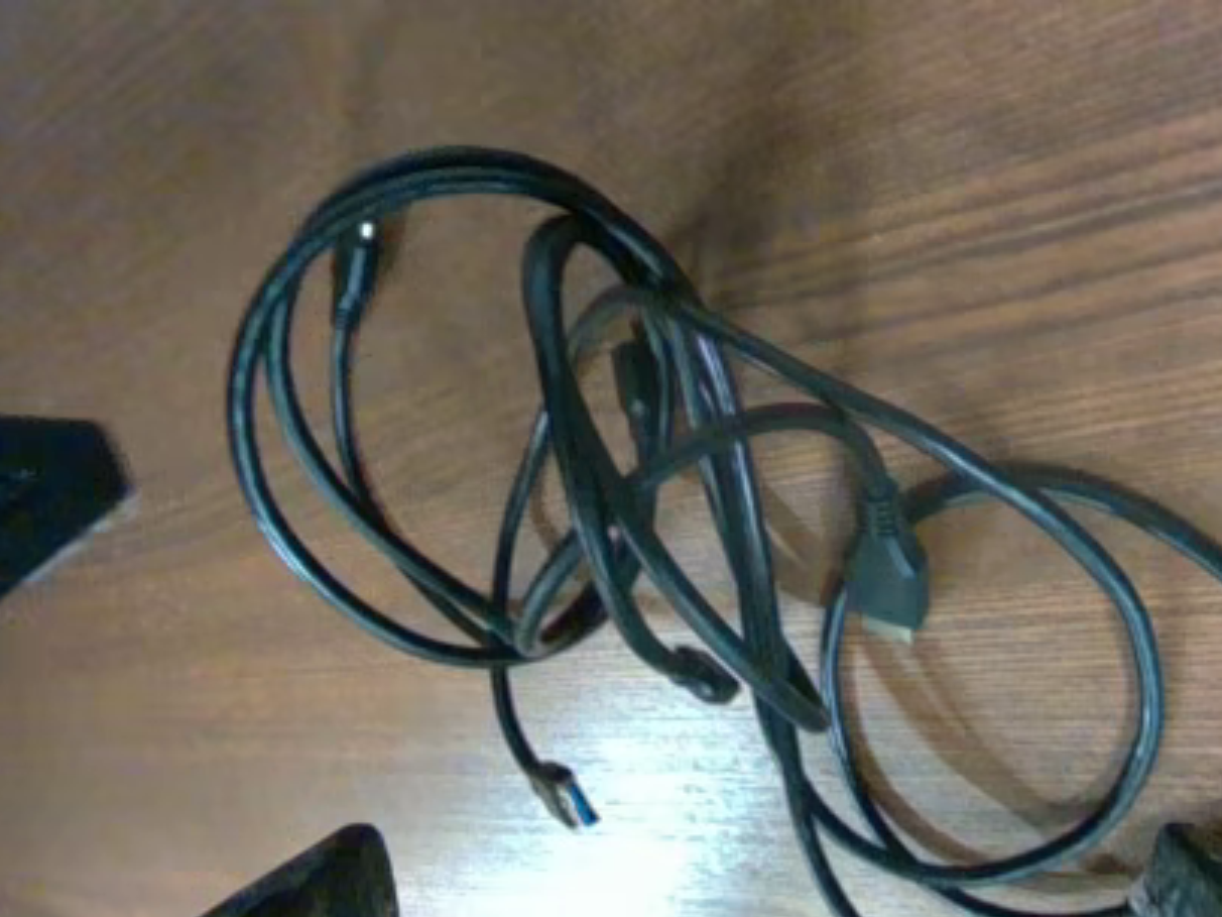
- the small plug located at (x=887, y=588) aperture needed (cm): 2.1
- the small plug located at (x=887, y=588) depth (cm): 25.7
